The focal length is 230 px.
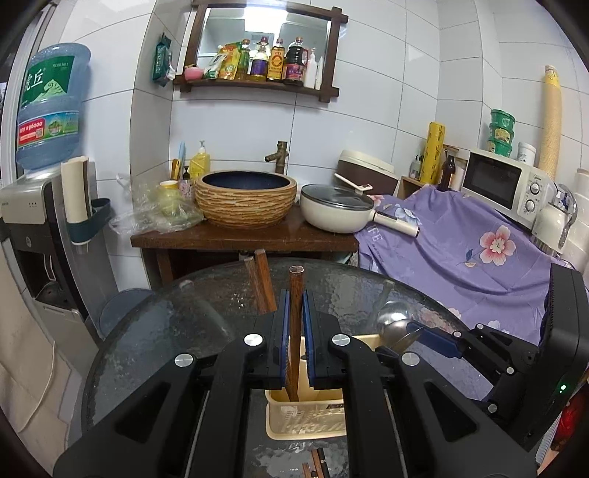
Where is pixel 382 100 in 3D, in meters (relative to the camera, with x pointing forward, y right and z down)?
(0.991, 0.474, -0.738)

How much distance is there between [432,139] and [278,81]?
83.9 centimetres

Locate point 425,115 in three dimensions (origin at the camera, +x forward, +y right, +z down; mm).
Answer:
(1059, 800, -744)

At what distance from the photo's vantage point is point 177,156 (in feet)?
3.037

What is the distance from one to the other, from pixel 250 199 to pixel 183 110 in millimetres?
629

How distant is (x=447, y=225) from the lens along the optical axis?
819mm

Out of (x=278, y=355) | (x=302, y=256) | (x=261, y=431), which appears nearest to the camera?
(x=278, y=355)

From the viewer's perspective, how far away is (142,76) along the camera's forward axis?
0.469m

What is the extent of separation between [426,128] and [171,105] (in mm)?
1407

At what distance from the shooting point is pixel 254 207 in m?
0.686

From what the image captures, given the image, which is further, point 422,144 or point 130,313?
point 422,144

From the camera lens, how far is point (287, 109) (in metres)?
0.941

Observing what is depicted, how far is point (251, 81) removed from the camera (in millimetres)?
774

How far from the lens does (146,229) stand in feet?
2.089

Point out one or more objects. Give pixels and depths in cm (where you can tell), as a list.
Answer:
- beige utensil basket (305, 419): 15.7 cm
- cream pan (337, 213): 73.3 cm
- water dispenser (43, 184)
- brown wooden chopstick (296, 282): 12.9 cm
- woven sink bowl (246, 199): 66.3 cm
- purple floral cloth (460, 257): 69.7 cm

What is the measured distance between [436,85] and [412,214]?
0.979 meters

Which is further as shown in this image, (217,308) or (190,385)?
(217,308)

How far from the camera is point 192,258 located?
34.70 inches
